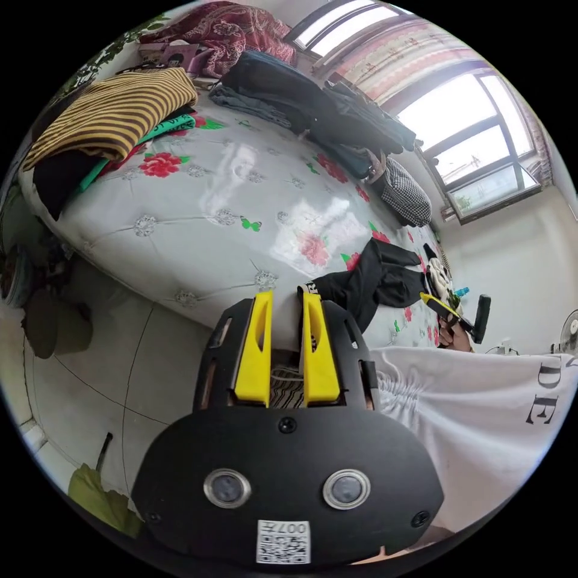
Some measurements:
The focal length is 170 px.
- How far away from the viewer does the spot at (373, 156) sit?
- Roughly 44.2 cm.
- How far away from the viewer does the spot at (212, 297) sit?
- Roughly 19.8 cm.
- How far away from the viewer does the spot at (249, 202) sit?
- Roughly 25.3 cm.
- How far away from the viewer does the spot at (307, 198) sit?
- Roughly 34.1 cm.
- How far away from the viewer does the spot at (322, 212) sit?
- Roughly 35.4 cm.
